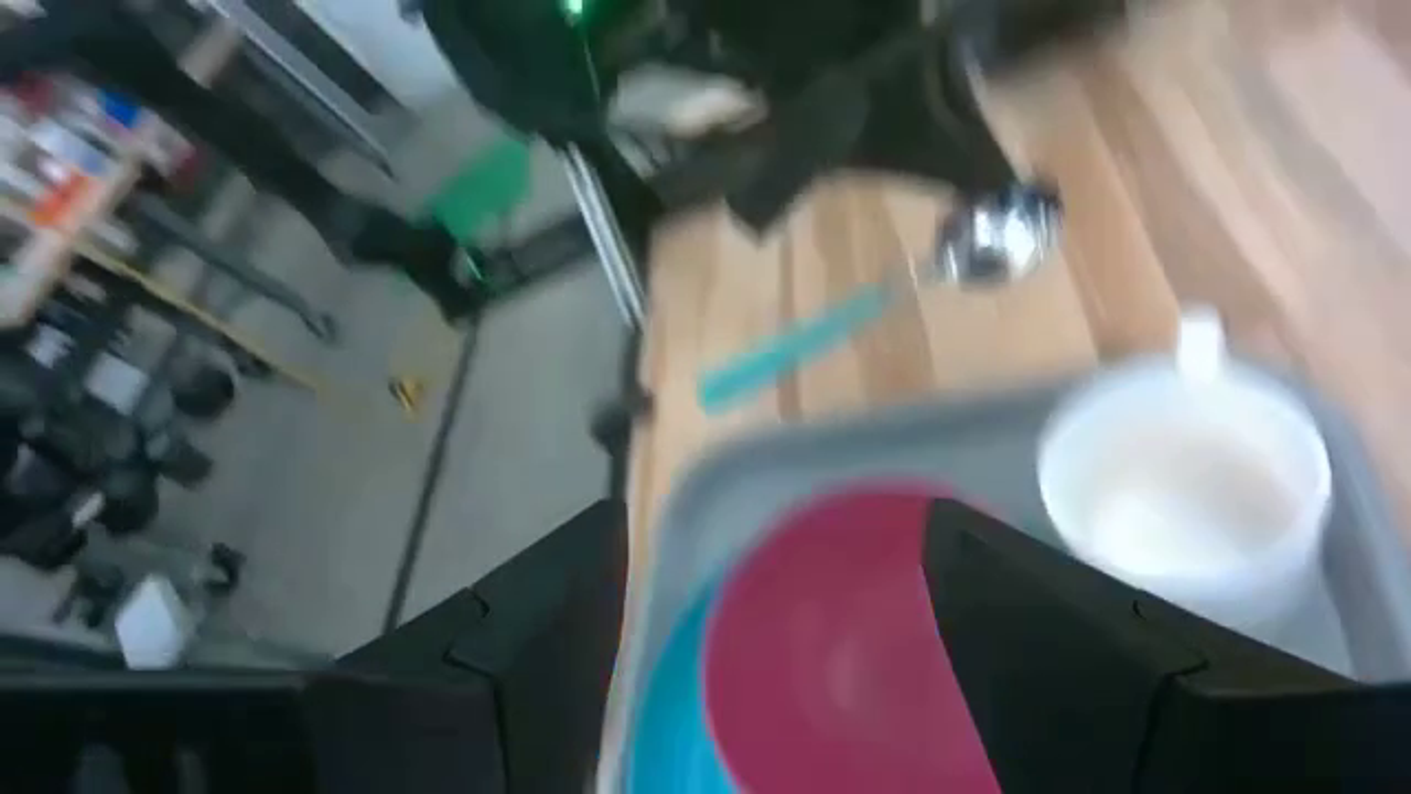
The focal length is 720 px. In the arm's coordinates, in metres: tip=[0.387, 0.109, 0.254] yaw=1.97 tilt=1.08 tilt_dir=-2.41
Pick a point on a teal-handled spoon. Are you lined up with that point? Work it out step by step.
Teal-handled spoon: pixel (799, 347)
Where the gripper would land if lowered straight down: (1074, 771)
Gap right in the picture ≈ -0.106 m
Gap up in the picture ≈ 0.279 m
Picture right, in the arm's axes = (cos(yaw), sin(yaw)) = (cos(1.97), sin(1.97)) = (-0.389, 0.921)
Picture up, in the arm's axes = (-sin(yaw), cos(yaw)) = (-0.921, -0.389)
Move = gap right · picture right + gap up · picture up = -0.106 · (-0.389, 0.921) + 0.279 · (-0.921, -0.389) = (-0.216, -0.206) m
New position = tip + move = (0.387, 0.109) + (-0.216, -0.206) = (0.171, -0.097) m
Length of the move = √((-0.216)² + (-0.206)²) = 0.298 m
Lined up (within 0.02 m)? 0.298 ≥ 0.02, so no
